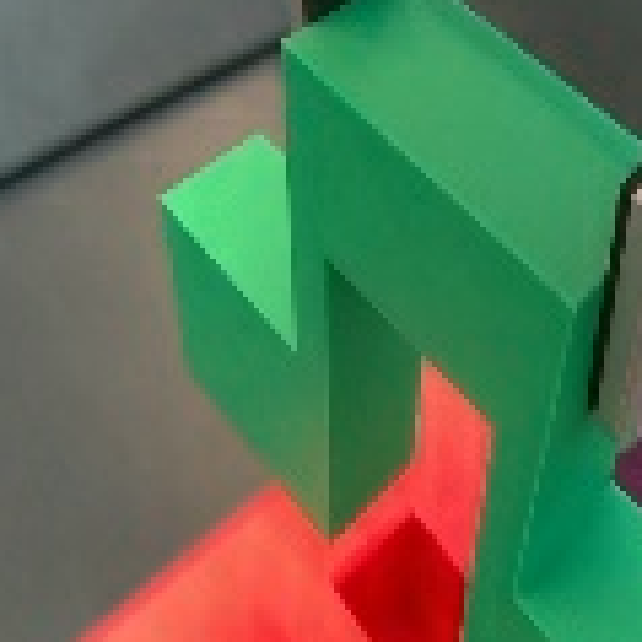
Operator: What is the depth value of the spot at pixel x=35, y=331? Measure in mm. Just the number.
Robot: 382
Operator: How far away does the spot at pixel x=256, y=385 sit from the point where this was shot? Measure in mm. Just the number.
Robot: 206
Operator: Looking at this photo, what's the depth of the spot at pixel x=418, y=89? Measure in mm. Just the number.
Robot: 137
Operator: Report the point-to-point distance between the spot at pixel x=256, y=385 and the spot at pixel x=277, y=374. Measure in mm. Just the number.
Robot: 13
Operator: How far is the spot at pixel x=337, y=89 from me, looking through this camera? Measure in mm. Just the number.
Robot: 138
